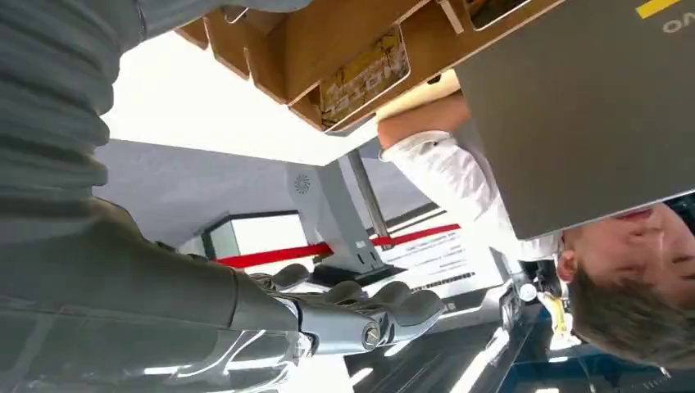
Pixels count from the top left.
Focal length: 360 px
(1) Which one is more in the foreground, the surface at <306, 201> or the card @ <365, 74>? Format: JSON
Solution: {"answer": "card @ <365, 74>"}
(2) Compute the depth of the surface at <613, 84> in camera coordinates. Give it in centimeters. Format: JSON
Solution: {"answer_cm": 28.7}
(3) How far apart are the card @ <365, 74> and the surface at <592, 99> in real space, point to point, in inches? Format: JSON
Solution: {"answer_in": 8.9}
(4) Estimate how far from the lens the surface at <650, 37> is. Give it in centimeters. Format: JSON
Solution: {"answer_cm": 28.3}
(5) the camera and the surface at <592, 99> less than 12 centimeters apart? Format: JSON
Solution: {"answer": false}
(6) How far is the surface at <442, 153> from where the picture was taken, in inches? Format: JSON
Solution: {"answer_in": 22.9}
